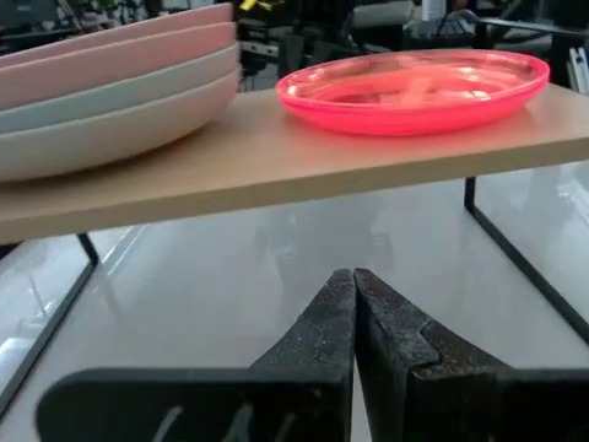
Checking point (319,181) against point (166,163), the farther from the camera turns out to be point (166,163).
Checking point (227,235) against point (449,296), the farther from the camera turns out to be point (227,235).
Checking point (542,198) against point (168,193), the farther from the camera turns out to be point (542,198).
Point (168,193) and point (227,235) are 25cm apart.
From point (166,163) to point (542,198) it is 38cm.
